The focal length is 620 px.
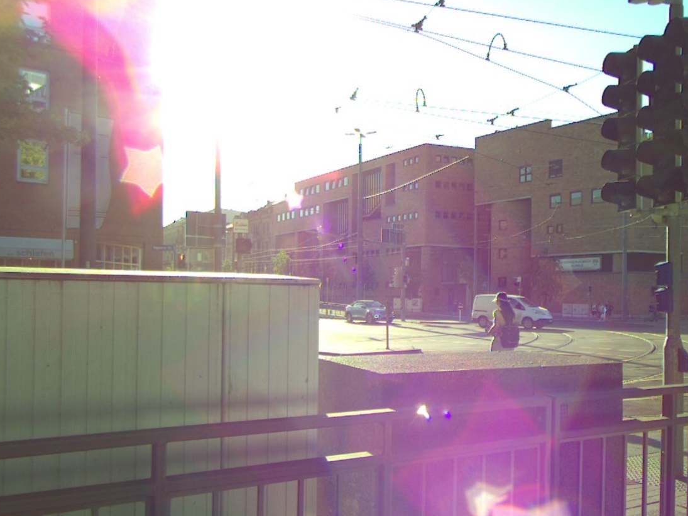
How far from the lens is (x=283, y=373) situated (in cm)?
1242

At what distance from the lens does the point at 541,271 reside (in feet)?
202

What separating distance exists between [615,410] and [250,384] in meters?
5.76

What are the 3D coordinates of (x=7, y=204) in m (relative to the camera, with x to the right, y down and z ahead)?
(-13.45, -2.02, 25.46)

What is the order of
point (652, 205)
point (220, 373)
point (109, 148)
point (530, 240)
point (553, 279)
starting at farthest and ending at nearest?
point (530, 240), point (553, 279), point (109, 148), point (220, 373), point (652, 205)

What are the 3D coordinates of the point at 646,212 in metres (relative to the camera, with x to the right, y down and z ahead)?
(2.59, -0.37, 5.24)

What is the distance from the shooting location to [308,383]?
1083 centimetres

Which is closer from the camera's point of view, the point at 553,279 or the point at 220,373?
the point at 220,373

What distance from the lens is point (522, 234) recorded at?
72.9m

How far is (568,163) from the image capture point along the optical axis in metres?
66.7

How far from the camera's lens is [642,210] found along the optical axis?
5.12 meters

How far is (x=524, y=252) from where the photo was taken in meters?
72.8

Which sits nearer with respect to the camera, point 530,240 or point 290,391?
point 290,391

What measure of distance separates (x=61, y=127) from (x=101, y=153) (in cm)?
924

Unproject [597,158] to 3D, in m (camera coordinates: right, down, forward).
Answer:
(2.19, -0.83, 5.31)

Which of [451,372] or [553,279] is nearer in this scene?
[451,372]

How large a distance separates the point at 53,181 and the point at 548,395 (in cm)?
2312

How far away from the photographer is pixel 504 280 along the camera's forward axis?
73.0 m

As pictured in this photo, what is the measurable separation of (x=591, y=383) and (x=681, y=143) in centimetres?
750

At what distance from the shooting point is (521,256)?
7271cm

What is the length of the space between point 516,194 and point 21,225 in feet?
189

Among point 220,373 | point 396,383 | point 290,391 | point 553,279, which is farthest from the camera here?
point 553,279

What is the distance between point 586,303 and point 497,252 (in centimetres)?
1754
